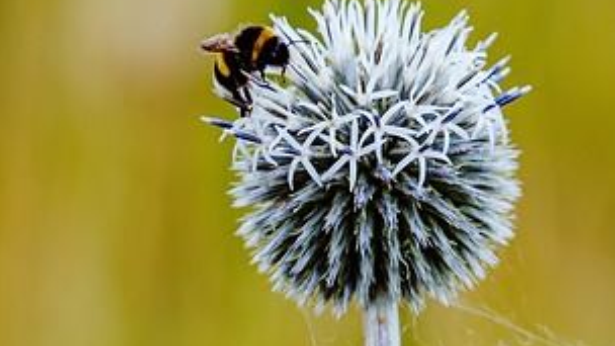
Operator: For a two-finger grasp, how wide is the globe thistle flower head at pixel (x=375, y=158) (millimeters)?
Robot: Edge to edge, the globe thistle flower head at pixel (x=375, y=158) spans 44 mm.
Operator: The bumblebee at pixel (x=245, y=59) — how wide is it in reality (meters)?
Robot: To grasp the bumblebee at pixel (x=245, y=59), the gripper must open about 0.009 m.
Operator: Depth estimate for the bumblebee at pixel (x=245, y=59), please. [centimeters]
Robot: The bumblebee at pixel (x=245, y=59) sits 29.2 cm from the camera.
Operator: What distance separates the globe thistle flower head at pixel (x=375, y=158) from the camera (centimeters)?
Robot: The globe thistle flower head at pixel (x=375, y=158) appears at a camera distance of 29.0 cm.
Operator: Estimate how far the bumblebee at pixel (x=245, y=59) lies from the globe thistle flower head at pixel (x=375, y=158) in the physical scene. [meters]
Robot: A string stretched from the globe thistle flower head at pixel (x=375, y=158) to the bumblebee at pixel (x=245, y=59) would measure 0.024 m.
